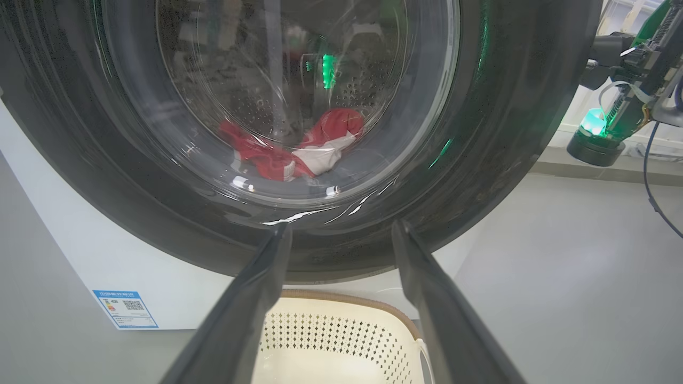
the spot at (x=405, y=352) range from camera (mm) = 388
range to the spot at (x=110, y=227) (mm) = 308
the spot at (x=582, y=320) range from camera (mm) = 580
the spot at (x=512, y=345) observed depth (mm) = 508
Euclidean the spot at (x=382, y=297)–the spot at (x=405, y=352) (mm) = 90
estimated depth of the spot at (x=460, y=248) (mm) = 412
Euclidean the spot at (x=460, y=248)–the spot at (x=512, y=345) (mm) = 287
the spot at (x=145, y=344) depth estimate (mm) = 439
